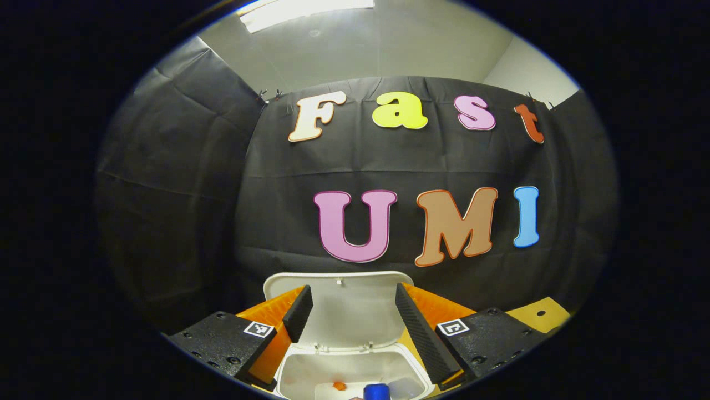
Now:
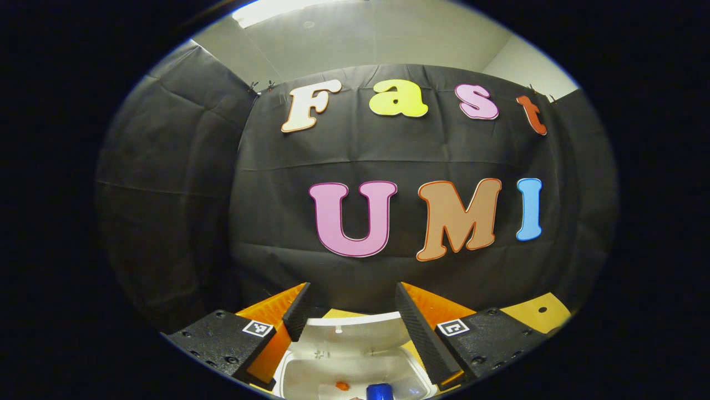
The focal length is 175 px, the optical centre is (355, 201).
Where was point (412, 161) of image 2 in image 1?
[412, 172]
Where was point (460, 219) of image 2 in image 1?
[457, 226]
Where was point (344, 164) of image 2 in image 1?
[347, 174]
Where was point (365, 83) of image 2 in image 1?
[369, 95]
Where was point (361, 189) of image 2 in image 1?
[363, 197]
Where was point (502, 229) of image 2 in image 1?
[499, 236]
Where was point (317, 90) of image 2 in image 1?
[323, 101]
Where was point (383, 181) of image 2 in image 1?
[384, 191]
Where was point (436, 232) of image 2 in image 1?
[434, 239]
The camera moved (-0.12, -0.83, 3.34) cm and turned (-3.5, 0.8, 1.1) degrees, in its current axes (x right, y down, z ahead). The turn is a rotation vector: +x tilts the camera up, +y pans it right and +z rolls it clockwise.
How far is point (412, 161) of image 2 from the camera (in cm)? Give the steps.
In image 1: (412, 172)
Lens distortion: too large to triangulate
Depth by eye ≈ 54.8 cm
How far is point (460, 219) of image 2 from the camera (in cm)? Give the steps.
In image 1: (457, 226)
Lens distortion: too large to triangulate
Depth by eye ≈ 50.6 cm
